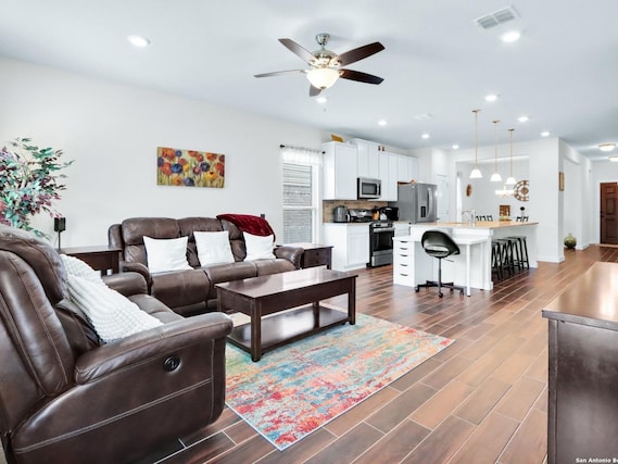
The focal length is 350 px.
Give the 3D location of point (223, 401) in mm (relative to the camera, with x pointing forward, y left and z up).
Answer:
(1704, 410, -815)

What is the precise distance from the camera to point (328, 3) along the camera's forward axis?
2574 mm

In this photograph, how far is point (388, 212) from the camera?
7795mm

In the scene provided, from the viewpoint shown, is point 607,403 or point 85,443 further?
point 85,443

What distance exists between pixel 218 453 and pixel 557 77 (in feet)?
15.8

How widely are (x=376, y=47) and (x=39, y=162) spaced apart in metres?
3.24

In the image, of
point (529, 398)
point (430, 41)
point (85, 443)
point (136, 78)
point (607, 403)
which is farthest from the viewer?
point (136, 78)

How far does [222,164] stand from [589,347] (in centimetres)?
486

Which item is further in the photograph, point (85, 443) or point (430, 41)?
point (430, 41)

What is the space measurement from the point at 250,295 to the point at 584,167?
10.9 meters

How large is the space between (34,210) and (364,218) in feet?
17.2

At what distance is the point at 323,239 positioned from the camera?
21.9 ft

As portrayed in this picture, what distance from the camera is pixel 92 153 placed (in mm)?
4109

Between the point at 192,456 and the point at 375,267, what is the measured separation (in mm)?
5432

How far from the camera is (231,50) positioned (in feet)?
11.0

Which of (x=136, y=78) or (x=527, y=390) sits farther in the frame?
(x=136, y=78)

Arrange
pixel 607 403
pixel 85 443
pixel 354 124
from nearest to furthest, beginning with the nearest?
pixel 607 403 < pixel 85 443 < pixel 354 124

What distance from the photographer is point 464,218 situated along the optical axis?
10.1m

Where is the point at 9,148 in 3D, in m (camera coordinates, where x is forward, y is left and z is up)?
(3.64, 3.01, 0.84)

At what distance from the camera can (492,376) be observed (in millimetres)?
2289

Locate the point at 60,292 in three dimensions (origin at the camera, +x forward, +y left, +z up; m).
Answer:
(1.39, 0.96, -0.23)

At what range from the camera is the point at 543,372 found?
2322mm

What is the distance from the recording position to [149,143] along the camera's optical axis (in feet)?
14.9
